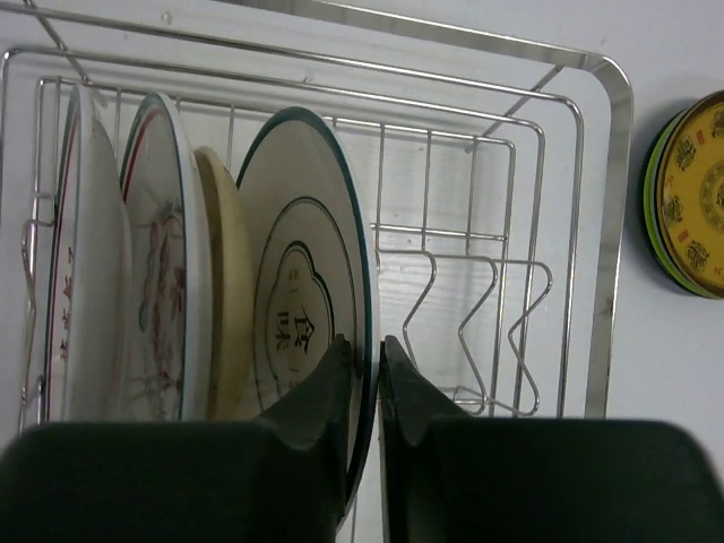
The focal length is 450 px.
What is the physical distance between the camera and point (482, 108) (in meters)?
0.309

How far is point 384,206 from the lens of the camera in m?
0.298

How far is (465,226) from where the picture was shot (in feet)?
1.014

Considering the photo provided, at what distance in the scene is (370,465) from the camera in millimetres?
301

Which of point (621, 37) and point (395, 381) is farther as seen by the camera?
point (621, 37)

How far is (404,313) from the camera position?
30.3 centimetres

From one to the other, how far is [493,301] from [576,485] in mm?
295

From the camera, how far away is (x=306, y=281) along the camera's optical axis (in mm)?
172

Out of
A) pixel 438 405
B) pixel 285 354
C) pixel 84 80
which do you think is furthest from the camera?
pixel 84 80

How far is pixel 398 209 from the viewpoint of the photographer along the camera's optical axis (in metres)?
0.300

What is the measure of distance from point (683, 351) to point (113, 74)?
0.448 meters

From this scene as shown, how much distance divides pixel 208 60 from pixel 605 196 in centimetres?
28.8

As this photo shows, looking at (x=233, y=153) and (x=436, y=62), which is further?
(x=436, y=62)

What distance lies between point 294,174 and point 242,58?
0.478 feet

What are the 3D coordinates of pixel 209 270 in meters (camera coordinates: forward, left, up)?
(0.141, 0.050, 0.001)

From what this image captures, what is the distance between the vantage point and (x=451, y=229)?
1.008 feet

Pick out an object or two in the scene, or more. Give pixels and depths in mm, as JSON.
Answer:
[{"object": "cream plate", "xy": [221, 283], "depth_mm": 146}]

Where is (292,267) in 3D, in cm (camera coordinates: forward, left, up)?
(18.1, 3.1, 0.3)
